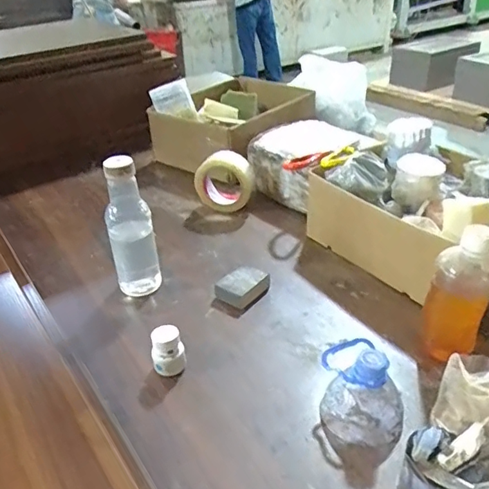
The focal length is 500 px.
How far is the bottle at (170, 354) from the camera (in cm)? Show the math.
Endpoints: (164, 324), (171, 376)
Actual span: about 6.5 cm
Span in the image = sqrt((171 - 164)^2 + (376 - 324)^2) = 52 px
Distance from the camera = focal length * actual span / span in the image = 500 * 6.5 / 52 = 62.5 cm
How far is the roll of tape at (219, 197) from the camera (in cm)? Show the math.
Endpoints: (224, 150), (224, 212)
Actual span: about 12.0 cm
Span in the image = 212 - 150 = 62 px
Distance from the camera = focal length * actual span / span in the image = 500 * 12.0 / 62 = 96.8 cm
